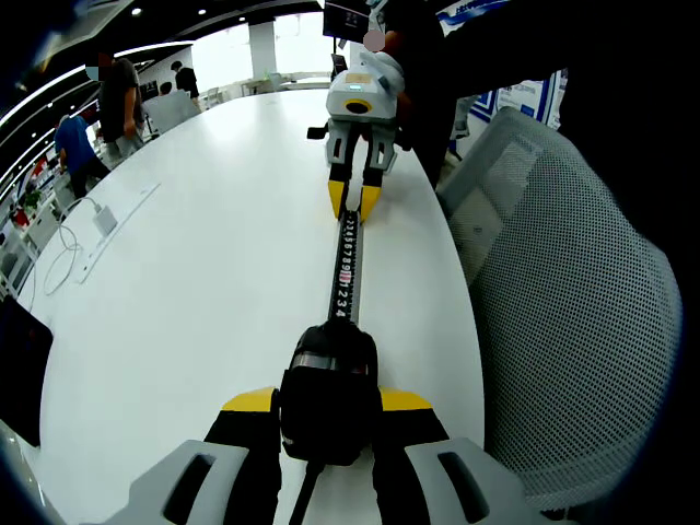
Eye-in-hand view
<question>What depth would a depth sensor at the camera report for the point at (445, 346)?</question>
<answer>189 millimeters</answer>
<question>Give a pixel on a black tape measure case, and its distance along the optical axis in mm.</question>
<answer>(330, 362), 97 millimeters</answer>
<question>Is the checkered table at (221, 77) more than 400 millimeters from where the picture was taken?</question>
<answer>I can't see the checkered table here.</answer>
<question>For this image, determine the depth of the table at (198, 275).</question>
<answer>232 millimeters</answer>
<question>What depth would a depth sensor at the camera report for the point at (366, 214)?</question>
<answer>270 millimeters</answer>
